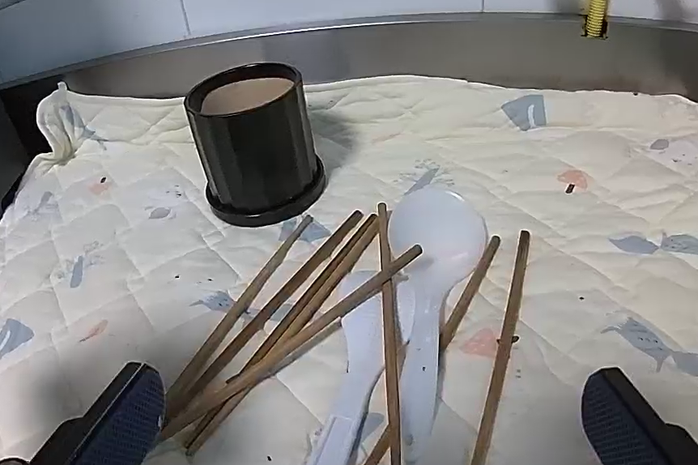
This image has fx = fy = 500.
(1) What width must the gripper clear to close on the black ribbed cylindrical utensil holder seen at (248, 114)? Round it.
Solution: 10 cm
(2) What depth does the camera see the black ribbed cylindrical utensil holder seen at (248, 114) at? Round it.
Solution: 36 cm
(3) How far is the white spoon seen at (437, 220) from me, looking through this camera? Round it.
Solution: 40 cm
